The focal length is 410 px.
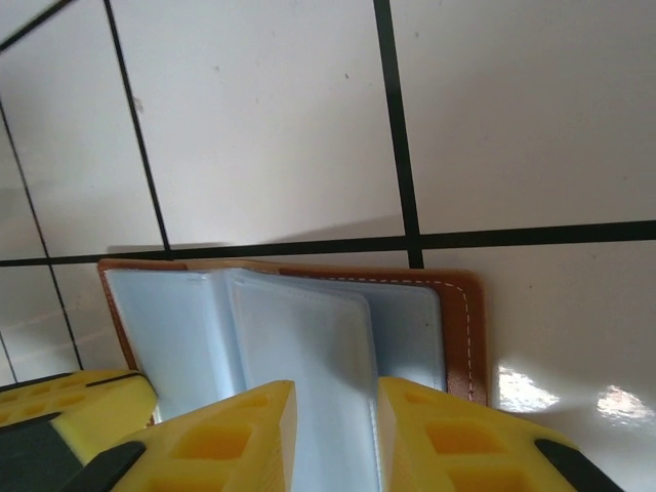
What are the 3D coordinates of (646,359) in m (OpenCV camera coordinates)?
(0.067, 0.023, 0.084)

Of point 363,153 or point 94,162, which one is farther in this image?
point 94,162

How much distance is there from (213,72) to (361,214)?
2.54 inches

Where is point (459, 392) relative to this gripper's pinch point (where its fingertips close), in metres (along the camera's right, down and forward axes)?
(0.032, 0.002, 0.010)

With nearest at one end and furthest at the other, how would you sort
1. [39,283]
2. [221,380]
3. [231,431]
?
[231,431], [221,380], [39,283]

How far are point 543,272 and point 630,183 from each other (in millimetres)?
24

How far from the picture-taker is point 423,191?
0.10 meters

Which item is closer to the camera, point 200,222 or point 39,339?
point 200,222

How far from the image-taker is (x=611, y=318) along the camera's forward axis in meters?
0.09

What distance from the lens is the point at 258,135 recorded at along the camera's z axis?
4.77 inches

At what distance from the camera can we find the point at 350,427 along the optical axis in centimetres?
10.7

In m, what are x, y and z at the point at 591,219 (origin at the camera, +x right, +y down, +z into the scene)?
(0.055, -0.006, 0.083)

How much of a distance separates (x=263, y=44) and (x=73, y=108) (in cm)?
10.2

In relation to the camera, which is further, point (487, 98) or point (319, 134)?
point (319, 134)

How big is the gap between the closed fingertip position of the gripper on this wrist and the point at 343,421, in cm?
1.9

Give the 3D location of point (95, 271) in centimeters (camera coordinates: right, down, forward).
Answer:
(-10.9, 1.0, 18.9)

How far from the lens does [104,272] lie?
7.03 inches

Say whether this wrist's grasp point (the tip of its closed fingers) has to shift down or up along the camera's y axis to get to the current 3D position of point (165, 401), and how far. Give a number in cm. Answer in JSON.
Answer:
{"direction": "down", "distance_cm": 3.1}

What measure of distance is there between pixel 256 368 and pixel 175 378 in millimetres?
54

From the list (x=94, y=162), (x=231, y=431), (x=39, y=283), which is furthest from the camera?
(x=39, y=283)

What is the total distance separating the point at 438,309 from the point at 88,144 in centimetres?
15.5

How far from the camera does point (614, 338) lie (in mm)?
87

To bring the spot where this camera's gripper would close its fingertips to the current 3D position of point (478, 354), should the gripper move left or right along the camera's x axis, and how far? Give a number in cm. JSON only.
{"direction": "right", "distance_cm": 3.5}

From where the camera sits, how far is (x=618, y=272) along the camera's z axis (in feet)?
0.27

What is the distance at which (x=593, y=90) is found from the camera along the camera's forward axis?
78 mm

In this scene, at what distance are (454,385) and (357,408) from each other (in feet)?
0.08

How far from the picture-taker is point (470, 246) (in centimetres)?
9.7
